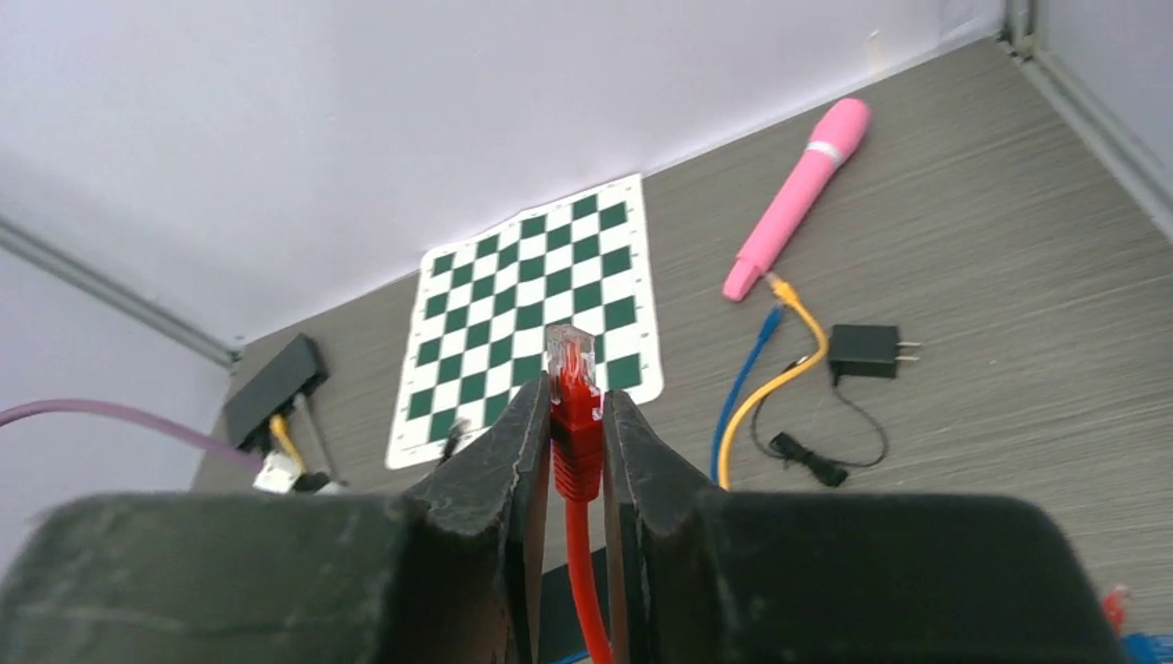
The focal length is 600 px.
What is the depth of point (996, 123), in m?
0.537
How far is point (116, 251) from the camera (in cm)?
83.0
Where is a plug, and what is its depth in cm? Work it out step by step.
Pixel: (865, 352)
Edge pixels: (827, 355), (903, 355)
Apparent size = 903 - 827 = 76 px
True size ~ 5.5 cm
Distance from the camera = focal length * true size / apparent size = 600 * 5.5 / 76 = 43.4 cm
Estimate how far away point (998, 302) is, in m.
0.454
